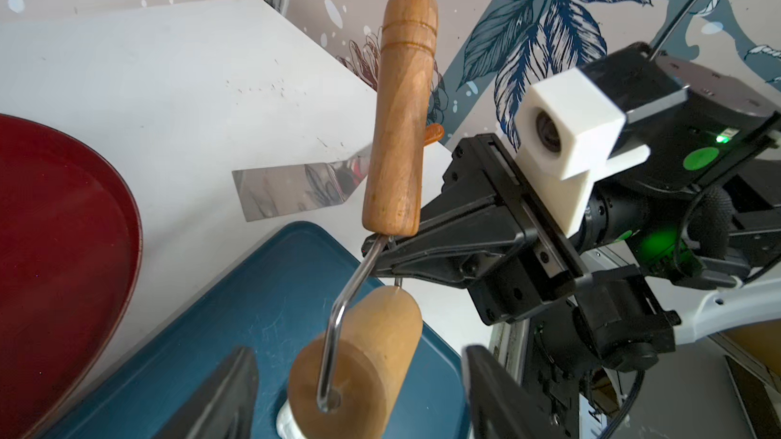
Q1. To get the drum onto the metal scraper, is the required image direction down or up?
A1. up

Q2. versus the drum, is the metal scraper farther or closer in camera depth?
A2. farther

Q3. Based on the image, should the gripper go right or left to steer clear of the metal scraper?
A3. right

